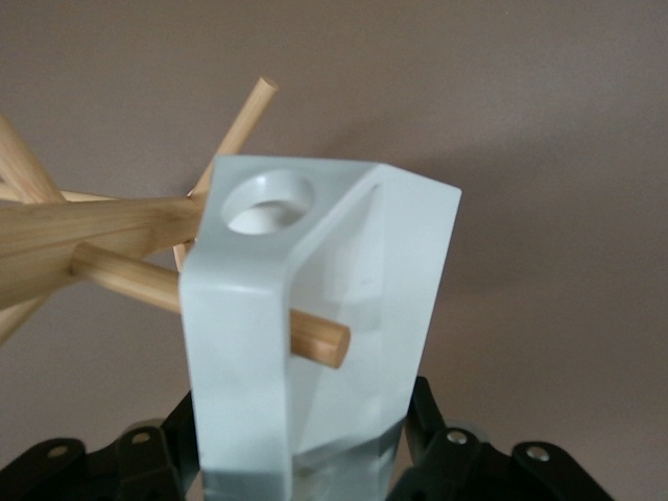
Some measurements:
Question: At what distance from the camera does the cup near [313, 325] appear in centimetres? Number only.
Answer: 8.6

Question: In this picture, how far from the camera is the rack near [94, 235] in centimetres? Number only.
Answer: 11.8

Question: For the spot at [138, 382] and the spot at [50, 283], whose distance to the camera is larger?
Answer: spot at [138, 382]

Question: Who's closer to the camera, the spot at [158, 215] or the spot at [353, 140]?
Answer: spot at [158, 215]

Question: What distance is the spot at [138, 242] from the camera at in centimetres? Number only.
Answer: 14.5

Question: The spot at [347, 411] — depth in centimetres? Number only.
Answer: 12.6

